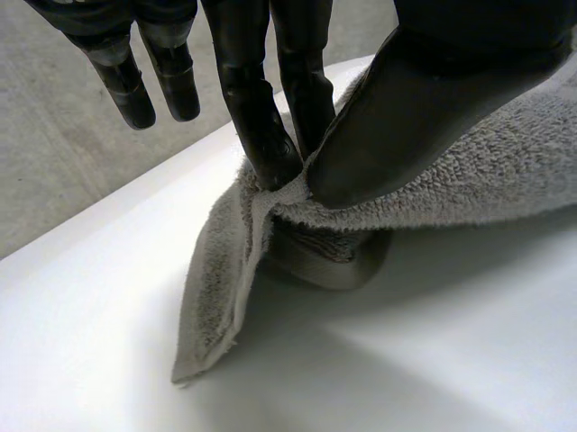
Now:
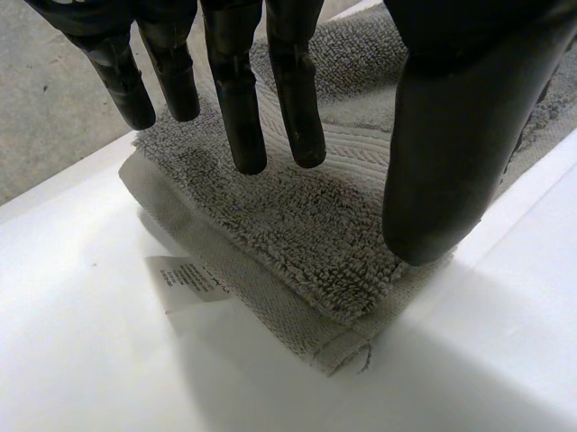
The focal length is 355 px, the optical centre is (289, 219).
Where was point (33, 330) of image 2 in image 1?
out of view
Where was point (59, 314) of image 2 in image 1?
out of view
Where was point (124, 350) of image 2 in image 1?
out of view
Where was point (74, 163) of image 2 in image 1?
out of view
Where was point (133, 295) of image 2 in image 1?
out of view
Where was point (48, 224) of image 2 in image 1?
out of view
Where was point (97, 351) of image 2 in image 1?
out of view
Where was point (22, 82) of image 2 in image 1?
out of view
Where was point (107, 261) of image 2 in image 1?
out of view
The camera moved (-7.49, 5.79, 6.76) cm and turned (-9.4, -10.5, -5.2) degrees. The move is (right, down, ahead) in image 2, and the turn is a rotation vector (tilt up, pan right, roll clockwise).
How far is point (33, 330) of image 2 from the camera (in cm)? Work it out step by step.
In image 1: out of view, so can't triangulate
Depth ≈ 16.5 cm
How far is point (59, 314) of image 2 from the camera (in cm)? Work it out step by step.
In image 1: out of view, so can't triangulate
Depth ≈ 16.9 cm
